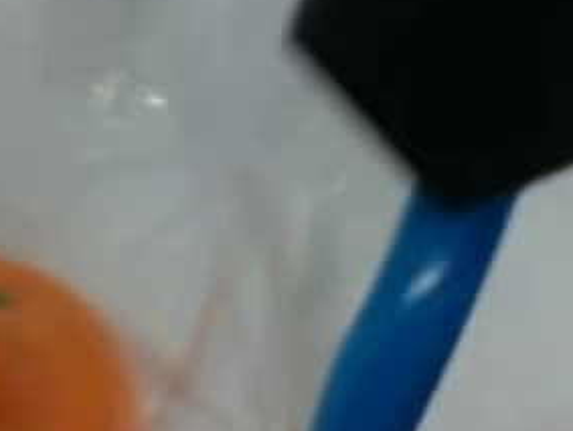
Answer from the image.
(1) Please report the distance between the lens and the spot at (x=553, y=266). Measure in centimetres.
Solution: Looks like 28.6 cm.
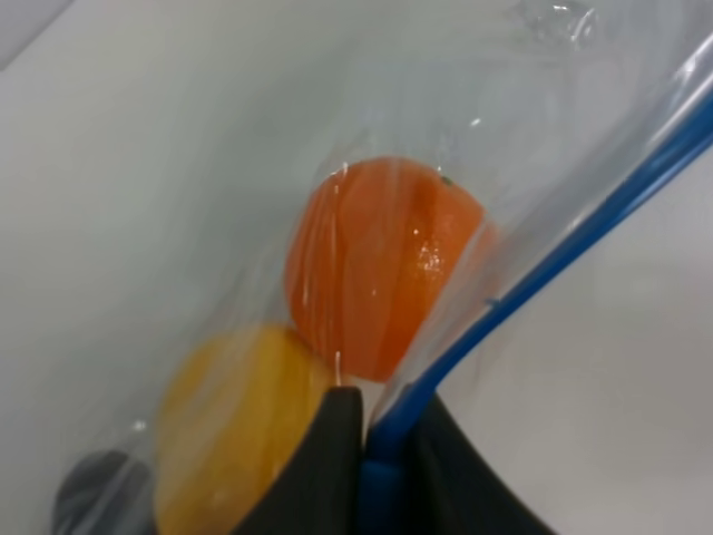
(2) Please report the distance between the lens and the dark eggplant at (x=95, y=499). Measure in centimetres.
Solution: Looks like 26.7 cm.
